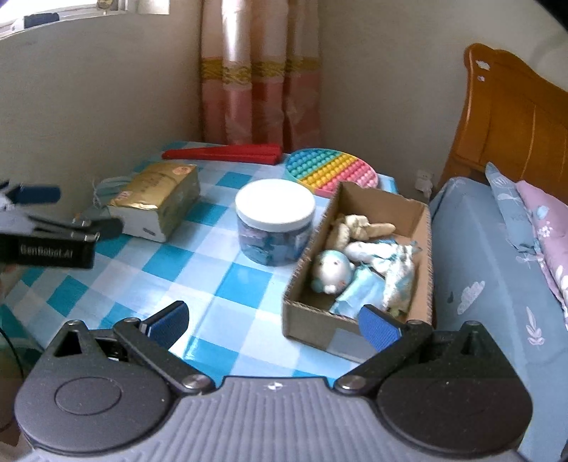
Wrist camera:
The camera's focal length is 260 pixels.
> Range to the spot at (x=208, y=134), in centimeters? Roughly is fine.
About 76 cm.
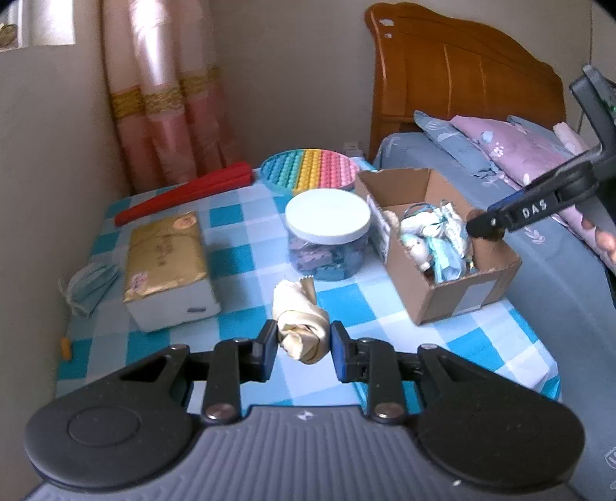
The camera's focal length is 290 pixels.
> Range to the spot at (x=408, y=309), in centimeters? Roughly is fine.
About 30 cm.
